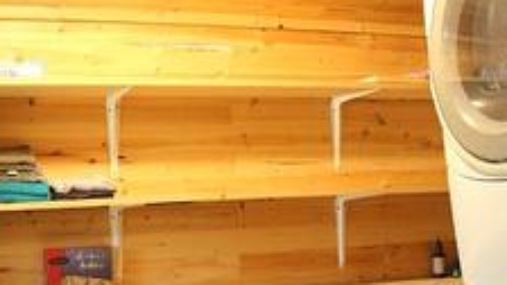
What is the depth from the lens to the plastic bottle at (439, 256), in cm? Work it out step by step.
Opposite edges: (438, 239), (438, 277)
Real size parallel to the image plane ~ 15.1 cm
Size in pixels = 277 - 239 = 38 px
Focal length ~ 920 px
Distance from the camera = focal length * real size / size in pixels = 920 * 15.1 / 38 = 365.6 cm
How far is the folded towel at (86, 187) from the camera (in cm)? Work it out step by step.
Opposite edges: (50, 190), (115, 188)
Real size parallel to the image plane ~ 20.1 cm
Size in pixels = sqrt((115 - 50)**2 + (190 - 188)**2) = 65 px
Distance from the camera = focal length * real size / size in pixels = 920 * 20.1 / 65 = 284.5 cm
